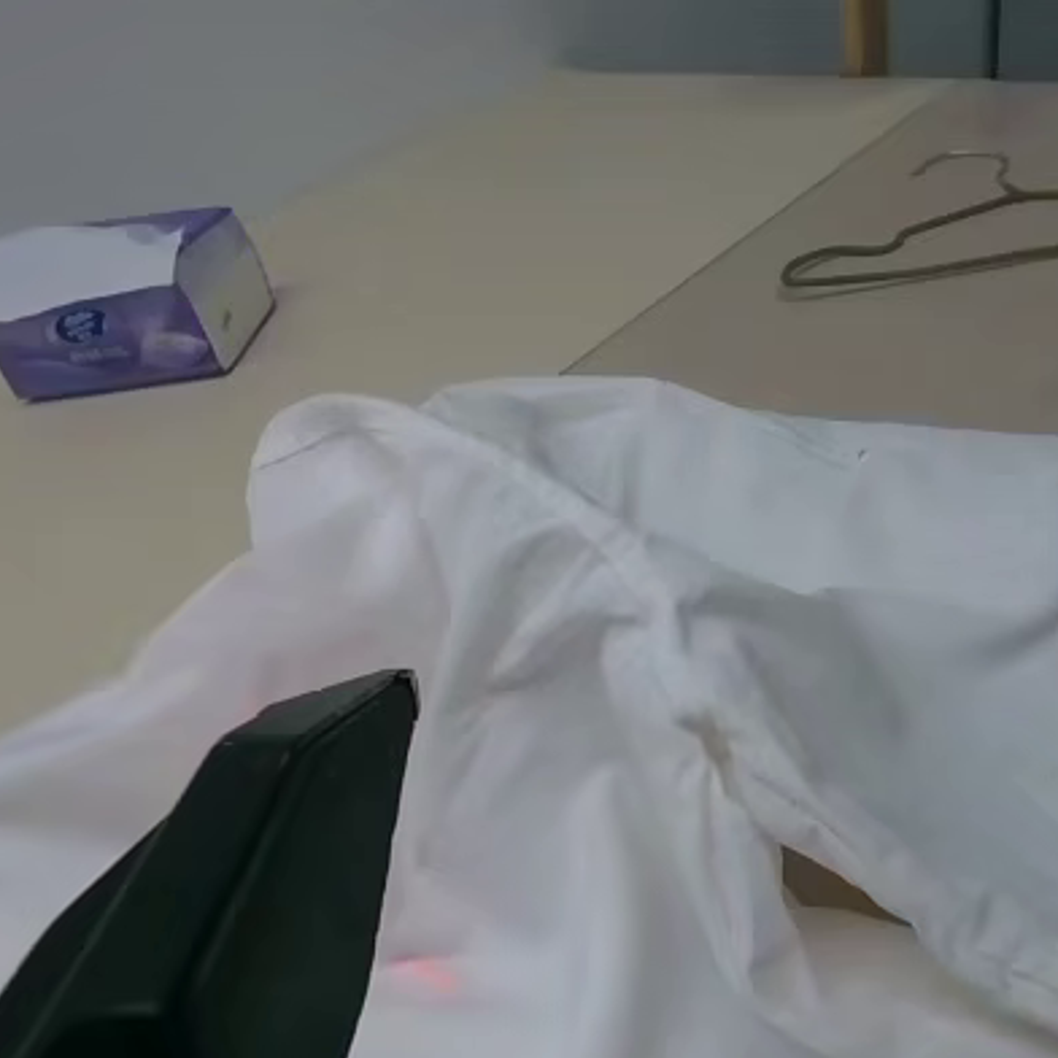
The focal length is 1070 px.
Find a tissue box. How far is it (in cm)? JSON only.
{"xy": [141, 298], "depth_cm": 50.2}
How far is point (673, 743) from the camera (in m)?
0.19
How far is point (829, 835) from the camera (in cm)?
18.1
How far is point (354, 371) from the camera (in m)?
0.52
